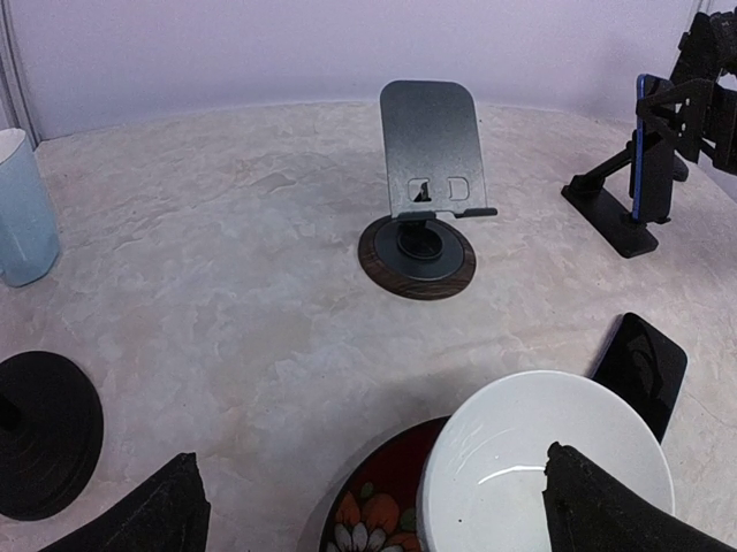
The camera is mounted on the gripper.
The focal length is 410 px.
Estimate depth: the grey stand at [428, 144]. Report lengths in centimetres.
I'd say 25.8 cm.
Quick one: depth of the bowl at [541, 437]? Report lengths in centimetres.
17.2 cm, roughly.
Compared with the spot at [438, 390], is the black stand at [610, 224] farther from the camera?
yes
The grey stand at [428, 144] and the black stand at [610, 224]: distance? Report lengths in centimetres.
It comes to 25.0 cm.
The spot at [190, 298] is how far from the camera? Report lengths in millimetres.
It's about 268 mm away.
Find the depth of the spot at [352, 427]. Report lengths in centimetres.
Roughly 21.8 cm.
